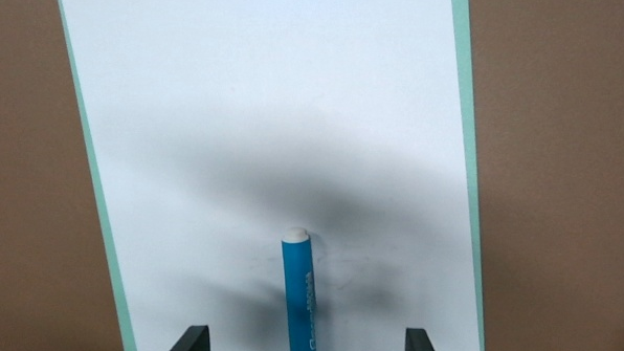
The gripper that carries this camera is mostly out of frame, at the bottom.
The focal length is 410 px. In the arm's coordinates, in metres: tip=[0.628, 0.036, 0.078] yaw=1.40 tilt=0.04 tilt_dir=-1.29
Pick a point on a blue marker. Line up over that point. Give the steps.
Blue marker: at (296, 246)
Where the gripper would land: (322, 280)
Gap right in the picture ≈ -0.013 m
Gap up in the picture ≈ 0.024 m
Picture right, in the arm's axes = (cos(yaw), sin(yaw)) = (cos(1.40), sin(1.40)) = (0.170, 0.985)
Picture up, in the arm's axes = (-sin(yaw), cos(yaw)) = (-0.985, 0.170)
Move = gap right × picture right + gap up × picture up = -0.013 × (0.170, 0.985) + 0.024 × (-0.985, 0.170) = (-0.026, -0.009) m
Goal = tip + move = (0.628, 0.036) + (-0.026, -0.009) = (0.602, 0.027) m
Length of the move = √((-0.026)² + (-0.009)²) = 0.028 m
Lined up before moving (within 0.02 m)? 0.028 ≥ 0.02, so no
